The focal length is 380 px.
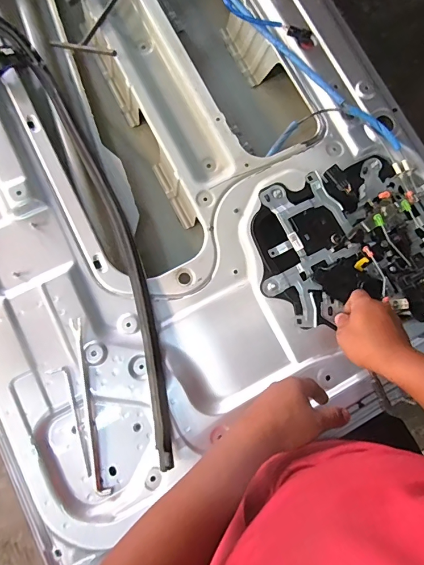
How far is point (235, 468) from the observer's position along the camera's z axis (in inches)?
15.44

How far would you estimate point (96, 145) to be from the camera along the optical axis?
681 millimetres

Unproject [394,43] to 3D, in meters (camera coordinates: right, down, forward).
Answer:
(0.815, -1.067, 1.596)

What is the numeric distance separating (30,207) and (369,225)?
557 mm

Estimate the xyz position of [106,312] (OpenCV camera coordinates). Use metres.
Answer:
(-0.166, 0.048, 0.608)

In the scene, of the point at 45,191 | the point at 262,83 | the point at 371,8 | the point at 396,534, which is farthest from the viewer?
the point at 371,8

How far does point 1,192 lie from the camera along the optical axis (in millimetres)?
635

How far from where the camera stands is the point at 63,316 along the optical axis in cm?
59.3

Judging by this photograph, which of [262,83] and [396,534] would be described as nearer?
[396,534]

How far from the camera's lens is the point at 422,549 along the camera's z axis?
234mm

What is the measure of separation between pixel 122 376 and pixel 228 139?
0.428m

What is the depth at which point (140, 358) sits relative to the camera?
0.597 metres

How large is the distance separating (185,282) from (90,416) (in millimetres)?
245

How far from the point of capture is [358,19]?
165.0 cm

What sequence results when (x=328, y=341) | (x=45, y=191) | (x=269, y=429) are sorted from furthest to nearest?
(x=45, y=191) > (x=328, y=341) > (x=269, y=429)

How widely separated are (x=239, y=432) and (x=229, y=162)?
0.435 m

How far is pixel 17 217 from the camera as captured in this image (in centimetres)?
63.3

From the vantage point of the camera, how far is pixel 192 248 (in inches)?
27.13

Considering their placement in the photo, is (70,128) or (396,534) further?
(70,128)

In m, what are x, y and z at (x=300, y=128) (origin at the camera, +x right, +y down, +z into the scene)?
(0.160, -0.275, 0.653)

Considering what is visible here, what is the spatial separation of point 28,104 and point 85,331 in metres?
0.422

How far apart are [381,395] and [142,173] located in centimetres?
55.6

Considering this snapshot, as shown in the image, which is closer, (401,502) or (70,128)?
(401,502)
